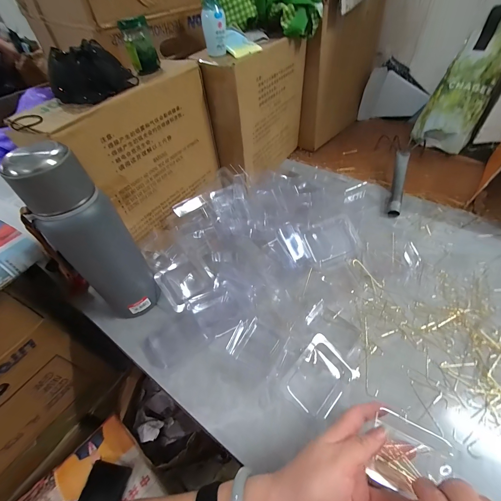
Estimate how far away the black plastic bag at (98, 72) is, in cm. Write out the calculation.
Opposite edges: (48, 77), (137, 77)
Actual span: about 12.4 cm
Span in pixels = 137 - 48 = 89 px
Focal length: about 260 px
Distance = focal length * actual span / span in pixels = 260 * 12.4 / 89 = 36.2 cm
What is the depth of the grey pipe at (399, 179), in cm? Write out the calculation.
Opposite edges: (403, 150), (392, 217)
Actual span: about 15.1 cm
Span in pixels = sqrt((403 - 392)^2 + (217 - 150)^2) = 68 px
Distance = focal length * actual span / span in pixels = 260 * 15.1 / 68 = 57.7 cm
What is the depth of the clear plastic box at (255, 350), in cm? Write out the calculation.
Opposite edges: (235, 327), (282, 360)
Actual span: about 8.2 cm
Span in pixels = sqrt((282 - 235)^2 + (360 - 327)^2) = 57 px
Distance = focal length * actual span / span in pixels = 260 * 8.2 / 57 = 37.4 cm
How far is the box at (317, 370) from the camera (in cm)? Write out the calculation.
Opposite edges: (340, 352), (298, 405)
Actual span: about 9.0 cm
Span in pixels = sqrt((340 - 298)^2 + (405 - 352)^2) = 68 px
Distance = focal length * actual span / span in pixels = 260 * 9.0 / 68 = 34.4 cm
